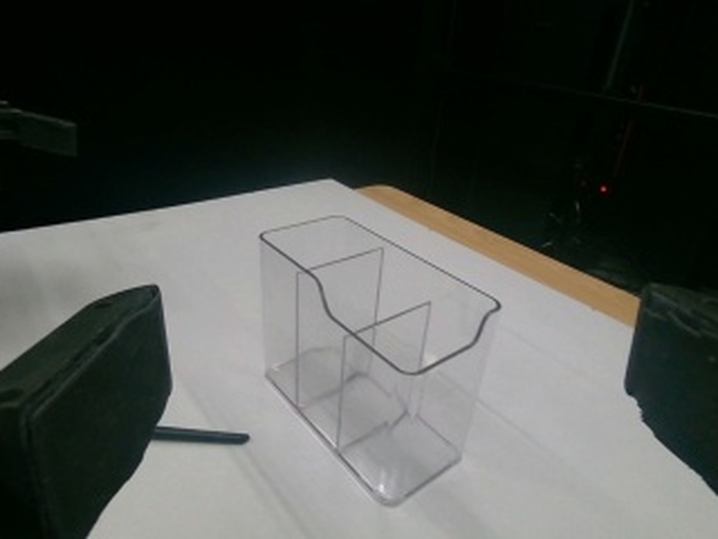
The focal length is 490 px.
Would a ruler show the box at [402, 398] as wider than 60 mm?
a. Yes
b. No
a
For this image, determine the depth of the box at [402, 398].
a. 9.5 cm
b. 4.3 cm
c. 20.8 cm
c
